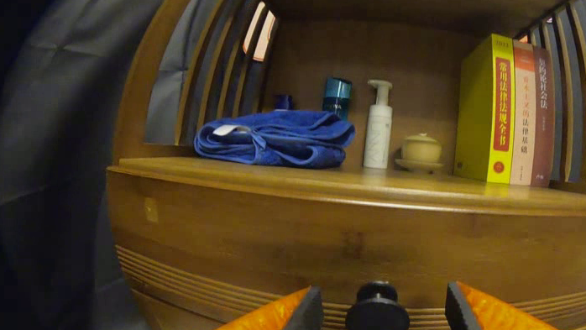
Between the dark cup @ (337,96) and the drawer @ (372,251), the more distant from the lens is the dark cup.
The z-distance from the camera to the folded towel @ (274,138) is 318 mm.
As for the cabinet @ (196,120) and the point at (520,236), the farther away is the cabinet @ (196,120).
